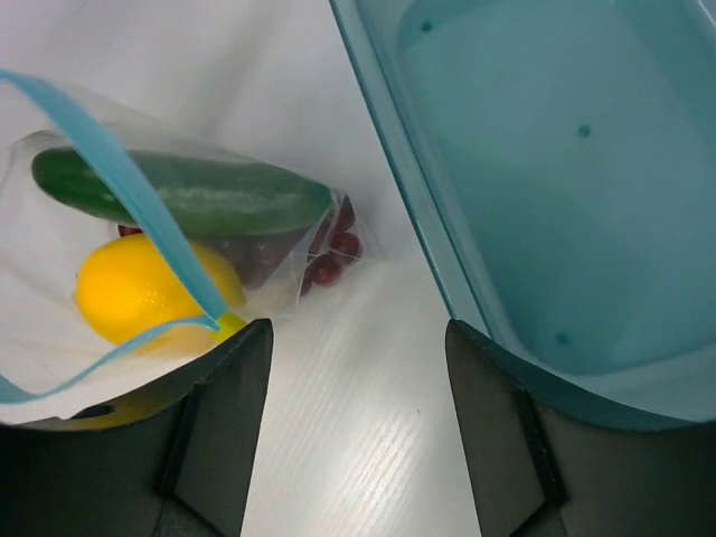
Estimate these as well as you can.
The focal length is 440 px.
Q1. What depth would a depth sensor at the camera report for the surface at (678,307)?
A1. 26 cm

Q2. At what distance from the camera does the surface at (387,222) appear?
A2. 30 cm

Q3. camera distance: the surface at (460,38) less than the surface at (31,470)? Answer yes or no.
A3. no

Q4. How far does the camera sit from the surface at (682,284)?
A4. 26 cm

Q5. Could you figure out which of the surface at (382,105) and the surface at (6,286) is farther away?
A5. the surface at (6,286)

